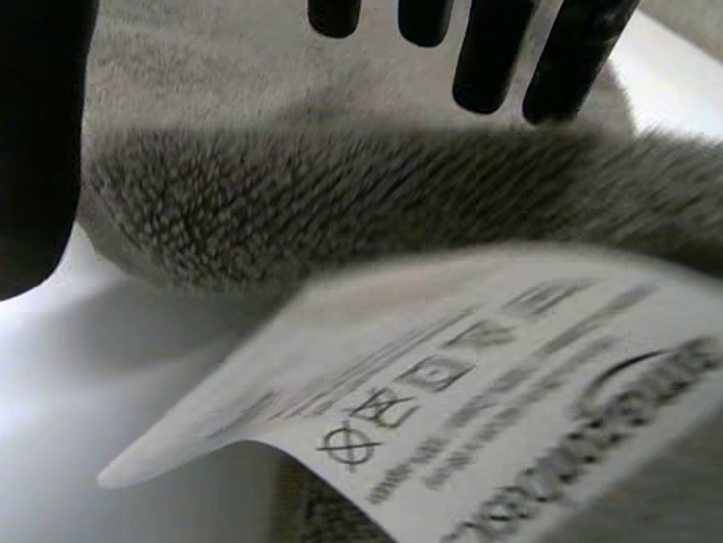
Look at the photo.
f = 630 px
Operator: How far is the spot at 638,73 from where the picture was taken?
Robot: Approximately 49.0 centimeters
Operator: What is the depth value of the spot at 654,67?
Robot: Approximately 51.3 centimeters
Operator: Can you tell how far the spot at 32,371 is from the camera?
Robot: Approximately 24.6 centimeters
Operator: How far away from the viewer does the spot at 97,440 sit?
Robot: Approximately 24.1 centimeters
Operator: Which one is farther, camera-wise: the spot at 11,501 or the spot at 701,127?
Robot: The spot at 701,127
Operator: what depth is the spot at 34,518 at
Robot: Approximately 22.2 centimeters
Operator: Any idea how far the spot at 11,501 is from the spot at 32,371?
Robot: Approximately 4.9 centimeters
